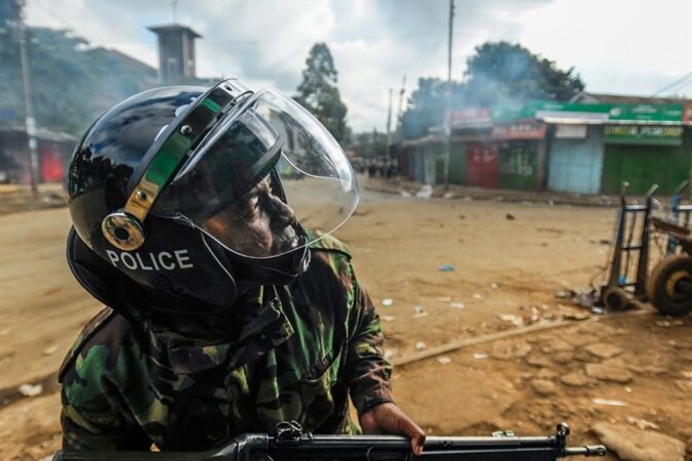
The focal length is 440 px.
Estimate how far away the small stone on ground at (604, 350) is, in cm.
357.7
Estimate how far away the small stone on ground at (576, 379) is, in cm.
315.6
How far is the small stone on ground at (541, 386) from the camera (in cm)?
307.4
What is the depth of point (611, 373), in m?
3.240
